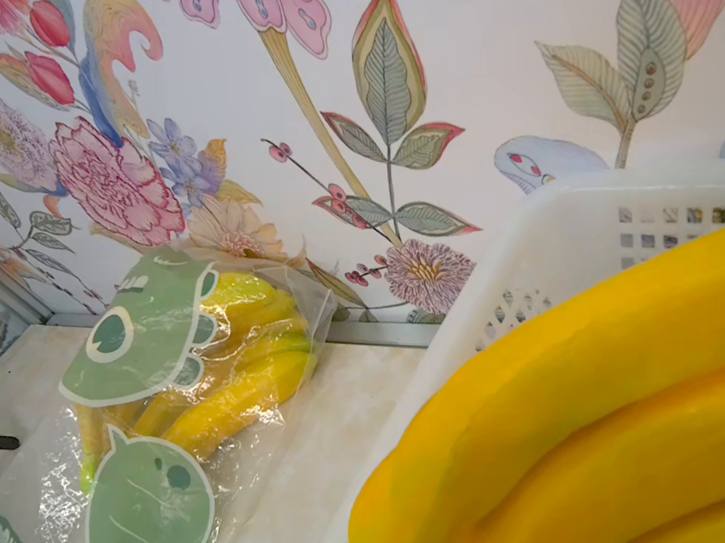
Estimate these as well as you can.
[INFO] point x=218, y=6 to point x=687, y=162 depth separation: 68 millimeters
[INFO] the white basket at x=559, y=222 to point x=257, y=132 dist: 207 millimeters
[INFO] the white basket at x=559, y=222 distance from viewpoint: 256 millimeters
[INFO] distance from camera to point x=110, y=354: 406 millimeters
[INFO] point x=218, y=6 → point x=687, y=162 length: 260 millimeters
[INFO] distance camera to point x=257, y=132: 350 millimeters
